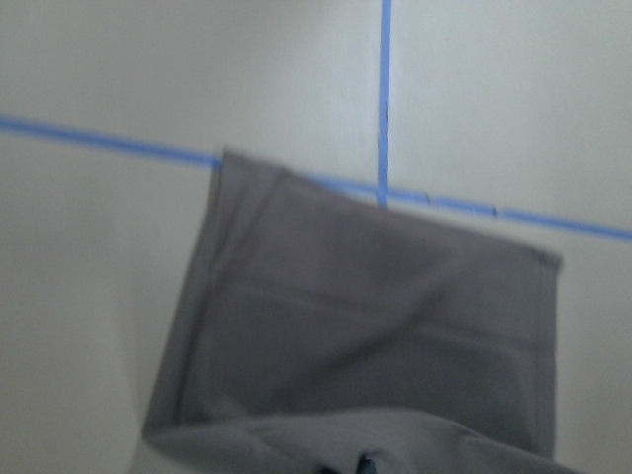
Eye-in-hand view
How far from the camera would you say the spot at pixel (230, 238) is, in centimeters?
Roughly 39.2 centimeters.
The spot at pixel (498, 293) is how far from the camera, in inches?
Roughly 17.3 inches.
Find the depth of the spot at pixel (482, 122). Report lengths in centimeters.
Roughly 49.2 centimeters.
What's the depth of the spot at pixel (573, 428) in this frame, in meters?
Roughly 0.420 meters.
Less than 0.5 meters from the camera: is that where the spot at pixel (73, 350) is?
Yep.
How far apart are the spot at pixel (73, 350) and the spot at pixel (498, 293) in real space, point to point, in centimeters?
Roughly 36.9 centimeters.
